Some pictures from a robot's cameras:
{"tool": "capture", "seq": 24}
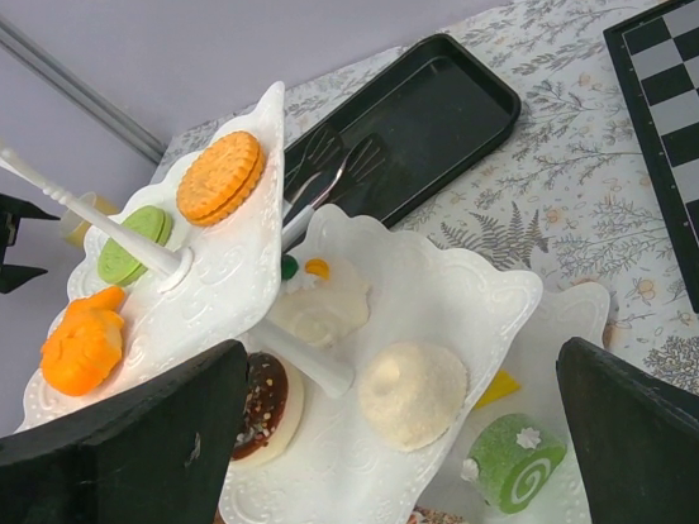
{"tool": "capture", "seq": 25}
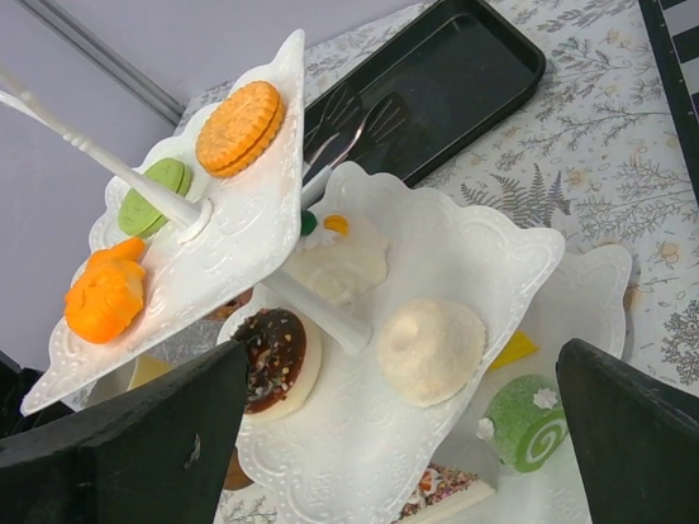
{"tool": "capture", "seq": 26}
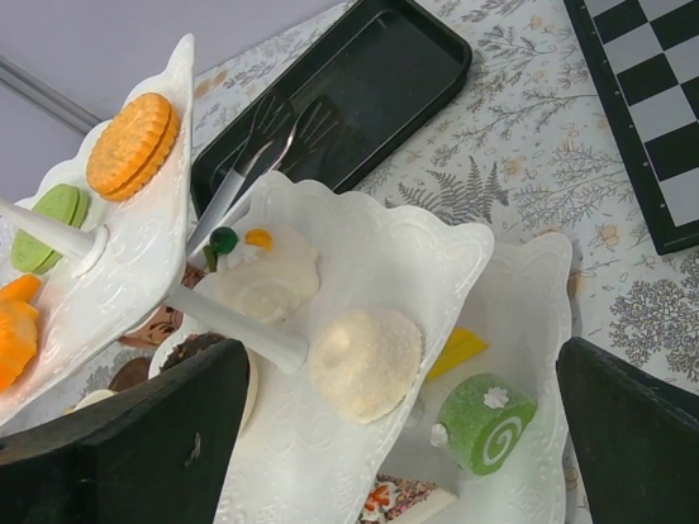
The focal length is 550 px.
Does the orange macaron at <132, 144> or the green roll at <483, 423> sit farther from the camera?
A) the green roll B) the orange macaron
A

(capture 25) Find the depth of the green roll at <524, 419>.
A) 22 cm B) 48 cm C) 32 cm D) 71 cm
C

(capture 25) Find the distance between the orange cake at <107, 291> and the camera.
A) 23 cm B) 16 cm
A

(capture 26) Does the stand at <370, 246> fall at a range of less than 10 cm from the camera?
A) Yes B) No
B

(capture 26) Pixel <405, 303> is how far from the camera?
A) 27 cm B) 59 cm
A

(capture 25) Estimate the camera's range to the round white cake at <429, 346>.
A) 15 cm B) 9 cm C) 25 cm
C

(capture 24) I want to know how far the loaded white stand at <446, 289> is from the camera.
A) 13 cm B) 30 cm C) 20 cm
B

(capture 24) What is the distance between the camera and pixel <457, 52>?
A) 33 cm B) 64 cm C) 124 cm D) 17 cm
B

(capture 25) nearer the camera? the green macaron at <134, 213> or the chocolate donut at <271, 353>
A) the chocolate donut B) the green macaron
B

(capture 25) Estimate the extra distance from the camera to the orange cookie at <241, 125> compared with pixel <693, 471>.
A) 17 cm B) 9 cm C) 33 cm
A

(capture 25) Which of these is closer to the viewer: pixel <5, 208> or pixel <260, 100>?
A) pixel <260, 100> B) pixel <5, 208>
A

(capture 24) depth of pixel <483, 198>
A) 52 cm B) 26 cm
A

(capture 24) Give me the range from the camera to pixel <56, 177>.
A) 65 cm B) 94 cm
B

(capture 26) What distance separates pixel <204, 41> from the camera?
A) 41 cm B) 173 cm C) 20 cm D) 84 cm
D

